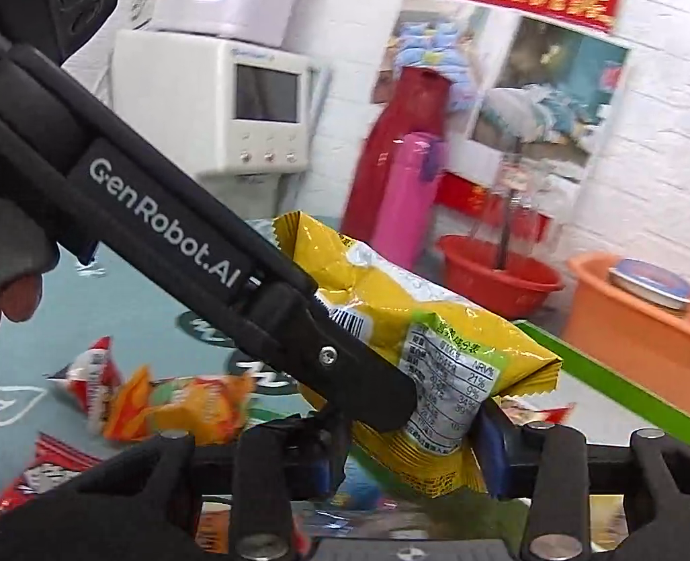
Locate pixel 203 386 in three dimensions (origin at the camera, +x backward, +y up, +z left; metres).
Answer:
(-0.297, -0.064, 0.088)

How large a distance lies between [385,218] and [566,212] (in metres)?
0.238

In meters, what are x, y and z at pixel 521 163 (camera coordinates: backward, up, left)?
(-0.604, 0.151, -0.223)

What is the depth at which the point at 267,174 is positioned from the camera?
2.811ft

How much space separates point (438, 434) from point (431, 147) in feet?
1.578

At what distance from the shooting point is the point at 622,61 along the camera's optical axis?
0.548 meters

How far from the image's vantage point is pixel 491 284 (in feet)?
1.871

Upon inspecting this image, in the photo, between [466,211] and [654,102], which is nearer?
[654,102]

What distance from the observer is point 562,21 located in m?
0.590

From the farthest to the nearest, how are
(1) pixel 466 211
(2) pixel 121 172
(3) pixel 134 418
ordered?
(1) pixel 466 211, (3) pixel 134 418, (2) pixel 121 172

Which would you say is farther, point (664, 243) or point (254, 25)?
point (254, 25)

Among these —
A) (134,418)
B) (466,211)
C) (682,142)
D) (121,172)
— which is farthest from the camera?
(466,211)

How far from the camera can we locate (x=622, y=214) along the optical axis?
1.975ft

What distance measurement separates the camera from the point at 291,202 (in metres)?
0.941

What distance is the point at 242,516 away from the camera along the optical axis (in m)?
0.064

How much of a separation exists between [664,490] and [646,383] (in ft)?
1.392

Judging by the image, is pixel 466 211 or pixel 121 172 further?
pixel 466 211

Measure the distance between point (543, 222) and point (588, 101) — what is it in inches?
7.12

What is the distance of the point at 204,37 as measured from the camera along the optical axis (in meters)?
0.720

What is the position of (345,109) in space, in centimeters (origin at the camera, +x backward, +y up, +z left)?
(-84.1, 29.7, 0.5)

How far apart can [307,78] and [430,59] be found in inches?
9.56

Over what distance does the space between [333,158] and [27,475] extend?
0.757 m

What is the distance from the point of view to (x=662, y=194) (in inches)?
22.23
